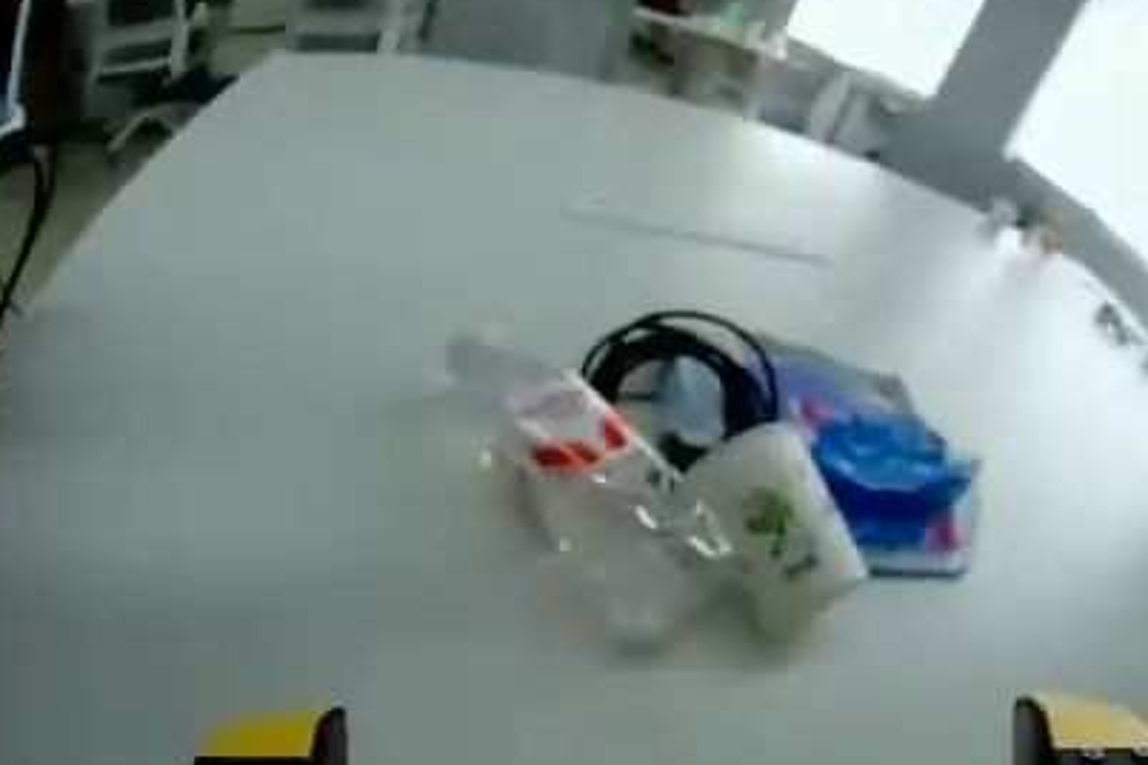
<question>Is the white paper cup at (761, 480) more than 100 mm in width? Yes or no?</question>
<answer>No.</answer>
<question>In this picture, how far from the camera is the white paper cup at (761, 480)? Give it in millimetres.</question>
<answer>265 mm.</answer>
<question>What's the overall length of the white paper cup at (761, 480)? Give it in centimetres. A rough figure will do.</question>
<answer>8 cm.</answer>
